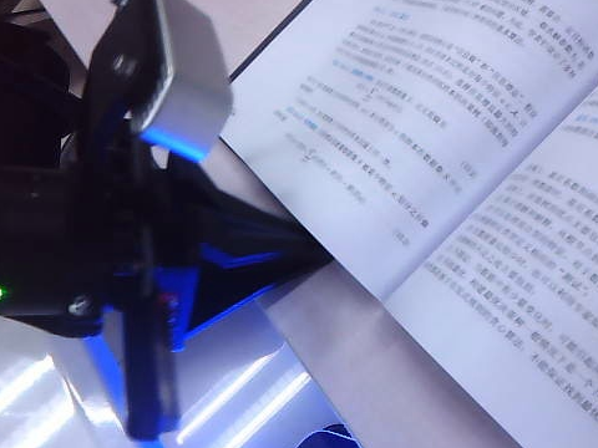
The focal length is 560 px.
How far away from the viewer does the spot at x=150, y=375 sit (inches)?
The camera is 7.5 in from the spot at x=150, y=375.
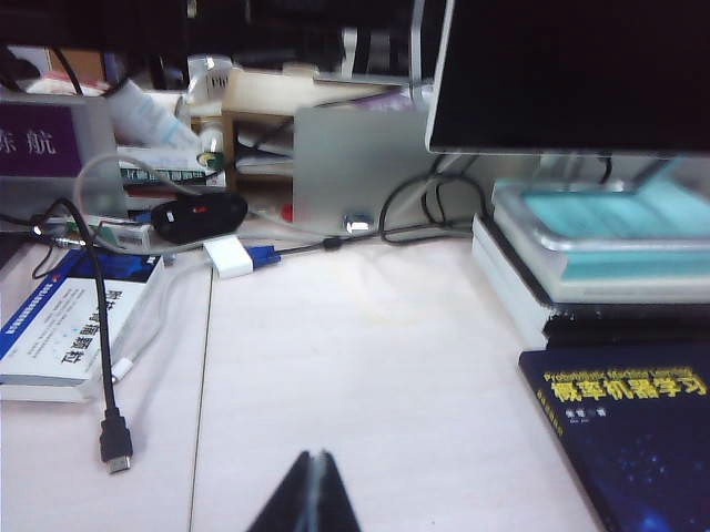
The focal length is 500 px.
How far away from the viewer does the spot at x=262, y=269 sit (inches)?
The camera is 23.2 in from the spot at x=262, y=269.
